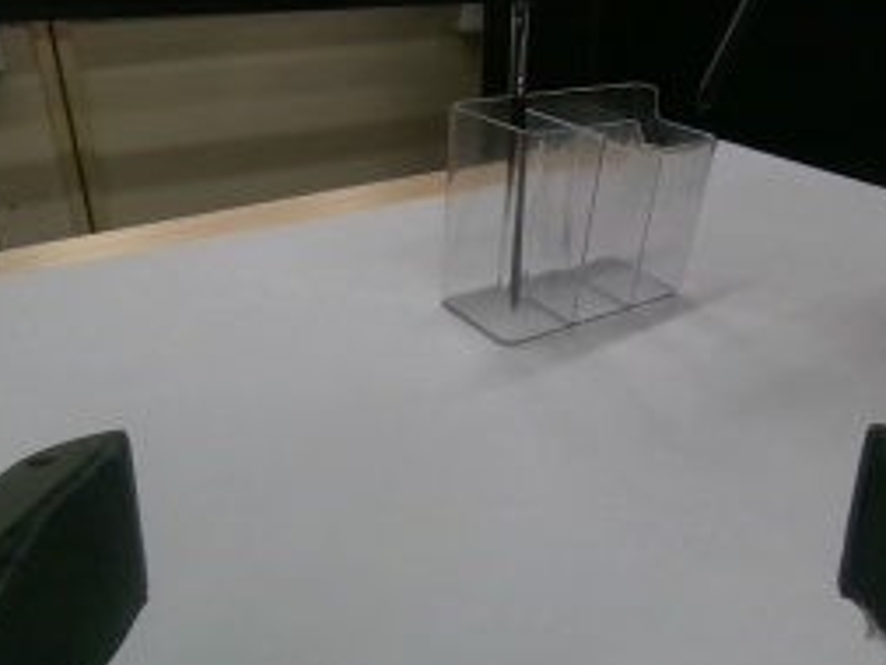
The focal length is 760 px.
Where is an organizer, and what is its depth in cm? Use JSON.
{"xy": [579, 173], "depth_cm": 33.0}
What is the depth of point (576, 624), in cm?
22.7
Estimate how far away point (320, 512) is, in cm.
26.3
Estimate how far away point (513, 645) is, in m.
0.22
